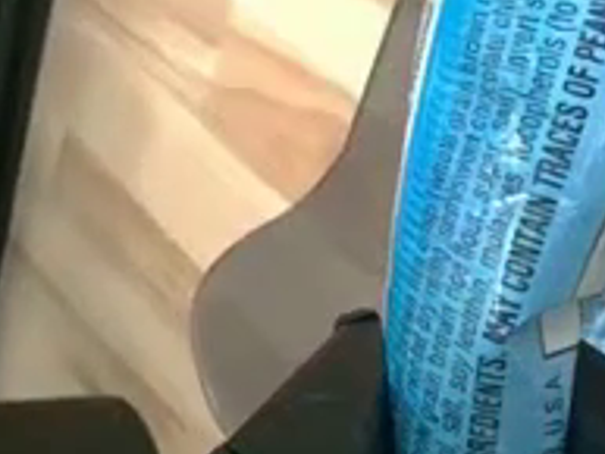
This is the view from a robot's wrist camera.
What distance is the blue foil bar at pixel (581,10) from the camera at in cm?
About 7.3 centimeters.
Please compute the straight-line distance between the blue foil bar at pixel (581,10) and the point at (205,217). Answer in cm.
About 27.1 centimeters.
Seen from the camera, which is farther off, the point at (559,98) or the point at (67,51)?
The point at (67,51).
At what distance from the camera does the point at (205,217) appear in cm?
About 33.9 centimeters.
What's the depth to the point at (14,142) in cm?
About 43.6 centimeters.
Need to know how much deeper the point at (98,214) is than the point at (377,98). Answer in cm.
About 20.3 centimeters.
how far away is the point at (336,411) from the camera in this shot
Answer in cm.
About 8.1 centimeters.
